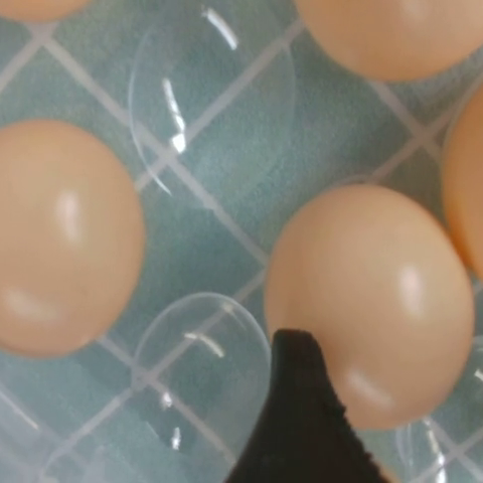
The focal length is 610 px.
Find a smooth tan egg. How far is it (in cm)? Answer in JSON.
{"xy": [40, 225], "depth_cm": 11.9}
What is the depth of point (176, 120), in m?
0.153
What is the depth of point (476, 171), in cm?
12.2
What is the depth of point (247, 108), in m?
0.151
